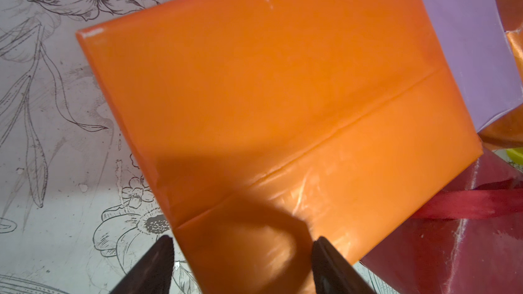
Query: What distance along the pointing axis separates the jaws from the big orange box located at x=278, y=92? Answer in cm. Leave out the unit.
Result: 2.9
Query: What left/right and up/down correction puts the big orange box dead ahead of the jaws? Answer in cm. Leave out the unit. Positive means left and down.
Result: [-1.6, -6.0]
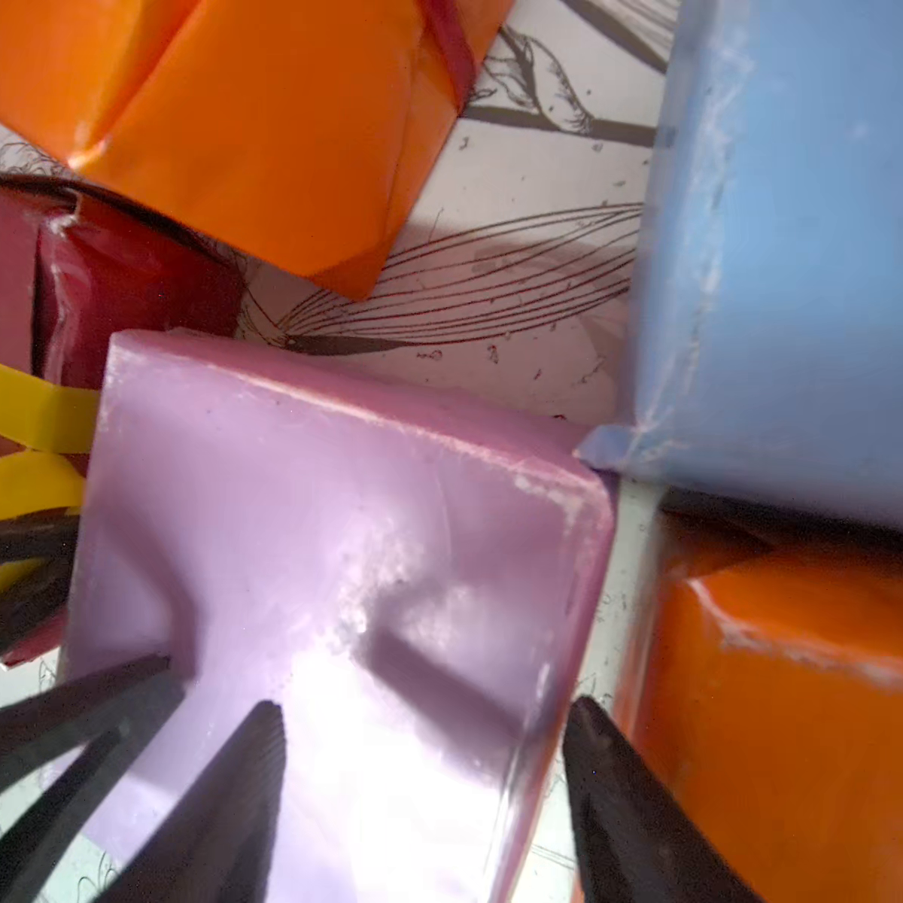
Query: What left/right and up/down correction puts the plain orange box located at x=885, y=703 dead ahead of the jaws? Answer in cm. Leave out the unit. Use signs: + is left and down.
Result: [-7.0, -2.1]
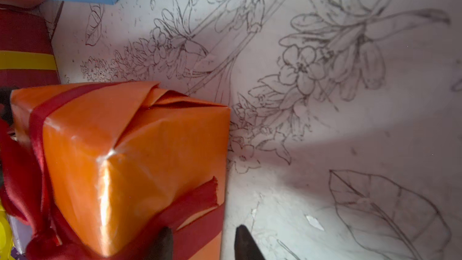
Query: What left/right and up/down correction puts the red ribbon bow located at x=193, y=196 dead ahead of the jaws? Answer in cm. Leave out the unit. Positive means left and down.
Result: [0.5, -1.0]
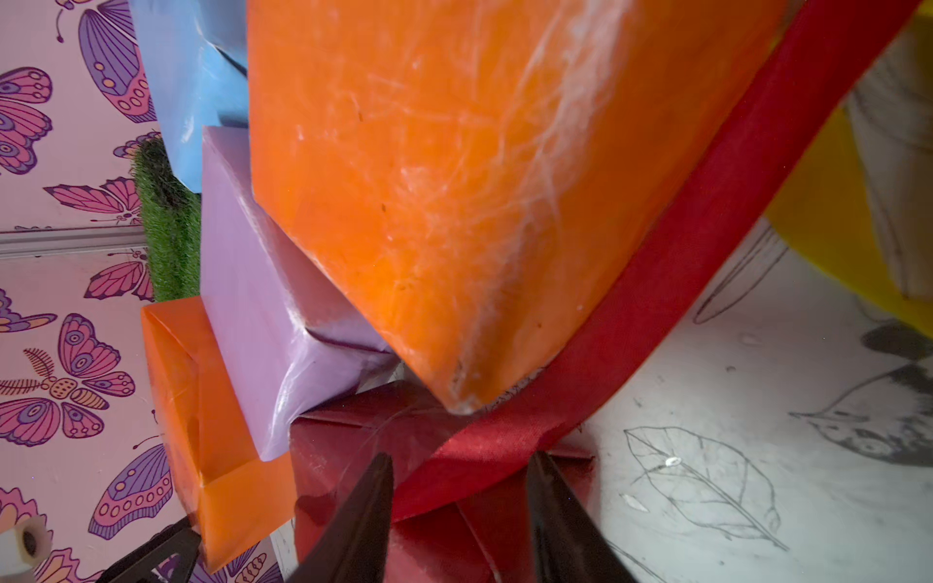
Query: What left/right and up/down correction puts the dark red box located at x=454, y=544 dead ahead of the jaws? Answer in cm. Leave out the unit. Count left and down as positive.
Result: [0.2, 2.7]
